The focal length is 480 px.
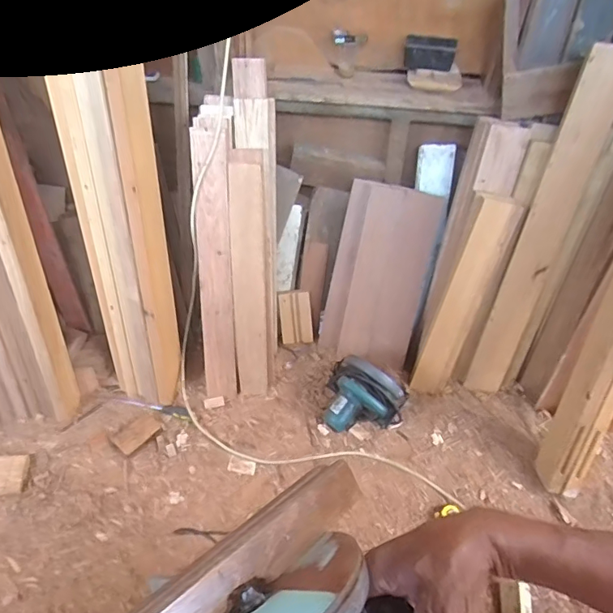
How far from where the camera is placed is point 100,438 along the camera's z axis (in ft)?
4.580

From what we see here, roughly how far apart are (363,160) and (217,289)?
61.2 cm

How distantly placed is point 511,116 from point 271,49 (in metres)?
0.651

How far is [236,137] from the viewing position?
1.253 m

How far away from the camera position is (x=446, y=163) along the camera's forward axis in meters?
1.409

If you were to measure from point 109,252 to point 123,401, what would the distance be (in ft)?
1.646

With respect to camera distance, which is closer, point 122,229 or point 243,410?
point 122,229

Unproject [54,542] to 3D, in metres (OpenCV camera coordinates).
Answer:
(-0.635, 0.596, 1.202)

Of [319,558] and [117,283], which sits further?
[117,283]

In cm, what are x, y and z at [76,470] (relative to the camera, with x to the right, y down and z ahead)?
(-64.3, 45.9, 133.2)

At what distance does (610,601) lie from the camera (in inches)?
13.80

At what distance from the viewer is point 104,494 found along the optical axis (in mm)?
1295

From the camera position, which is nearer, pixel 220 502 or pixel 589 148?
pixel 589 148

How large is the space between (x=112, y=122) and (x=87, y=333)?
2.429 feet

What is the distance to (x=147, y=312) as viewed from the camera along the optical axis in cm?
131.4

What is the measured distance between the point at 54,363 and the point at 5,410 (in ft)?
0.762

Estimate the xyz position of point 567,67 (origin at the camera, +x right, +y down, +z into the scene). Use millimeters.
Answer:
(615, -561, 1120)

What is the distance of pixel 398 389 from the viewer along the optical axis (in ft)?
4.369

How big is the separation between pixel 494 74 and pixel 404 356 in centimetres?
83.1

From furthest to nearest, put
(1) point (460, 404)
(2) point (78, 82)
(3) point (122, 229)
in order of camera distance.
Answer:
1. (1) point (460, 404)
2. (3) point (122, 229)
3. (2) point (78, 82)

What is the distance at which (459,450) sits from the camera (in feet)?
4.543

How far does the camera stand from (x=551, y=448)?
4.438 ft

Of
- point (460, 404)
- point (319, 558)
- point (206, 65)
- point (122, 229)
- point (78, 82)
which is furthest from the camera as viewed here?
point (460, 404)
